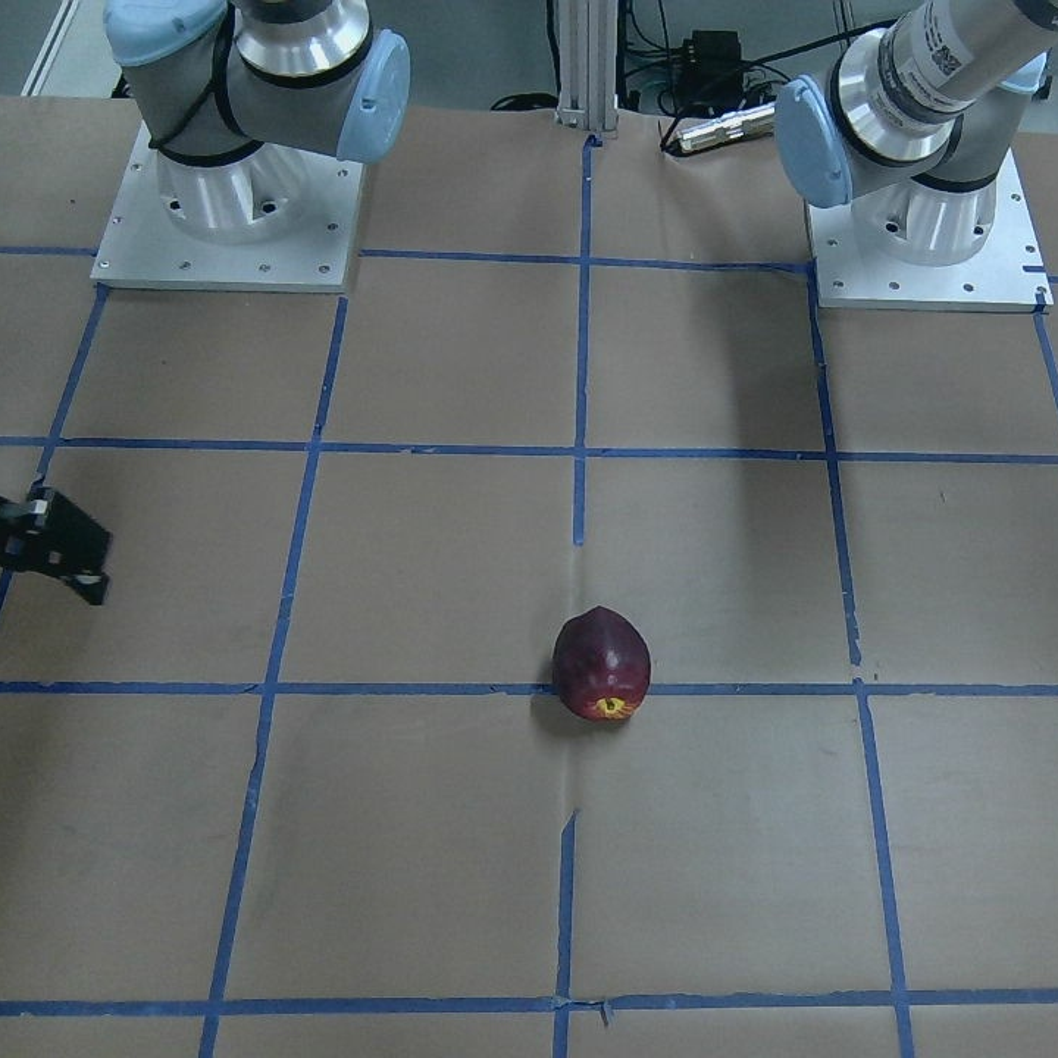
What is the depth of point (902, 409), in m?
1.01
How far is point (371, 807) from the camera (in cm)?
79.8
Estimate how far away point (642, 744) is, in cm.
83.1
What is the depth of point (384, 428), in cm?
97.8
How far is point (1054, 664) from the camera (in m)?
0.88
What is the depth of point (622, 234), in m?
1.11
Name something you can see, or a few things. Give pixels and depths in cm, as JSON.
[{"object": "aluminium frame post", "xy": [588, 30], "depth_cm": 109.0}]
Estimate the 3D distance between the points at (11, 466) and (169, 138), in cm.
34.1
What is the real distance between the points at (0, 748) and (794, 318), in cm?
80.9
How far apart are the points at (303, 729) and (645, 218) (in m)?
0.65
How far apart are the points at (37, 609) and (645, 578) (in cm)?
51.7
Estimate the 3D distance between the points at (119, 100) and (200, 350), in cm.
39.0
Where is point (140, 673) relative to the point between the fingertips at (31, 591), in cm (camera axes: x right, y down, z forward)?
-1.1, 7.6, 16.4
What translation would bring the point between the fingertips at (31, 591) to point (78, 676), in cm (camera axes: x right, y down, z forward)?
-6.0, 7.8, 16.1
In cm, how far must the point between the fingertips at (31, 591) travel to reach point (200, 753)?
19.8
